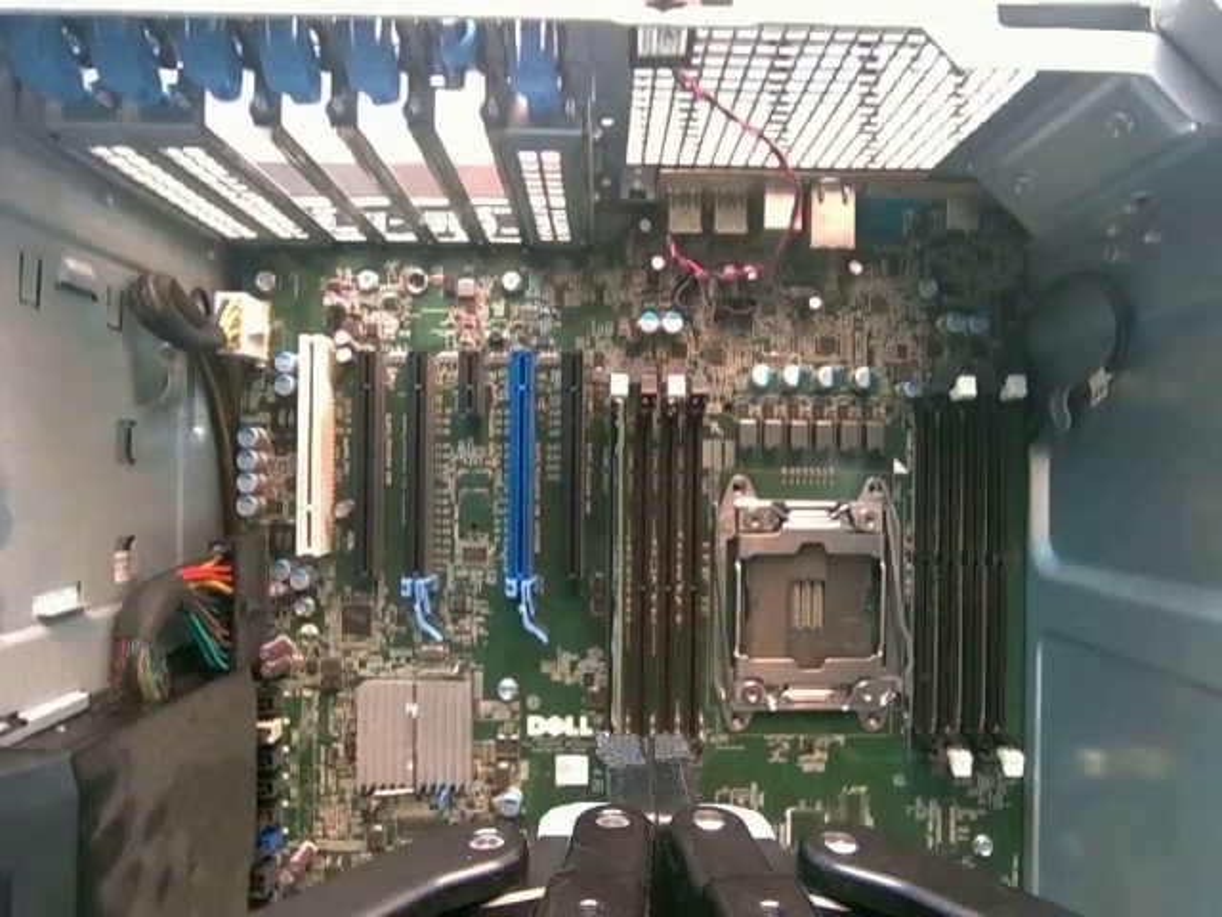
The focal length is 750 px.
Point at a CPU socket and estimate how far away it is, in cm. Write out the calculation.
Location: (808, 629)
Edges: (810, 708), (813, 500)
Span in pixels = √((813 − 810)² + (708 − 500)²) = 208 px
Physical span ≈ 8.5 cm
Distance from the camera = focal length × physical span ÷ span in pixels = 750 × 8.5 ÷ 208 = 30.6 cm
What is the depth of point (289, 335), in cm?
30.8
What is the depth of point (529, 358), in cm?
30.1
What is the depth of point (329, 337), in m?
0.308
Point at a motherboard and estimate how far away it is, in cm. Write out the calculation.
Location: (579, 497)
Edges: (271, 539), (1024, 541)
Span in pixels = √((1024 − 271)² + (541 − 539)²) = 753 px
Physical span ≈ 30.9 cm
Distance from the camera = focal length × physical span ÷ span in pixels = 750 × 30.9 ÷ 753 = 30.8 cm
